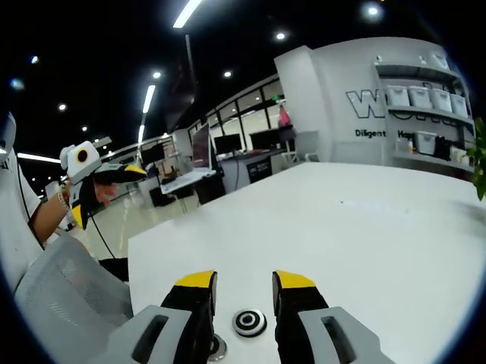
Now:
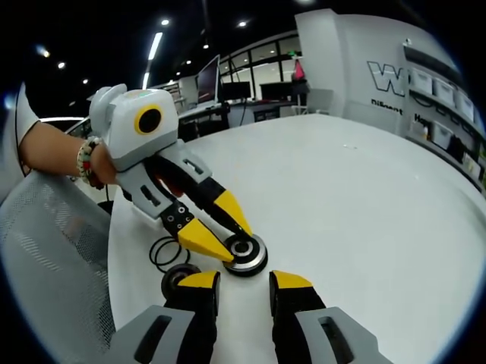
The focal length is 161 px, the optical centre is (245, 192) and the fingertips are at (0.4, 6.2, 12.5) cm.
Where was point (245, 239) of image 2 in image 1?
[250, 313]
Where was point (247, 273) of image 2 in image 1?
[252, 335]
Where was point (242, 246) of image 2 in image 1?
[248, 318]
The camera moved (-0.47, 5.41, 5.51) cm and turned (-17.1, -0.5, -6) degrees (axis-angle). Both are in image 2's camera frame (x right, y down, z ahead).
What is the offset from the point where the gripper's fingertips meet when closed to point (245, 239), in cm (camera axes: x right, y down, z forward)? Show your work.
In image 1: (250, 313)
Lens distortion: too large to triangulate
Estimated depth ≈ 14.4 cm
Right of the camera = (x - centre x) * depth / focal length = (245 - 245) * 14.4 / 161 = 0.0 cm
Down from the camera = (y - centre y) * depth / focal length = (239 - 192) * 14.4 / 161 = 4.2 cm
From the fingertips = (right, down, depth) - fingertips = (0.0, 4.2, 14.4) - (0.4, 6.2, 12.5) = (-0.4, -2.0, 1.9) cm
Between the fingers? no
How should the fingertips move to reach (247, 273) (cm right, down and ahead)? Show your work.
In image 1: (252, 335)
Lens distortion: too large to triangulate
Estimated depth ≈ 12.8 cm
Right of the camera ≈ 0.2 cm
Down from the camera ≈ 7.0 cm
From the fingertips = (right, down, depth) - fingertips = (0.2, 7.0, 12.8) - (0.4, 6.2, 12.5) = (-0.2, 0.8, 0.3) cm
Between the fingers? yes
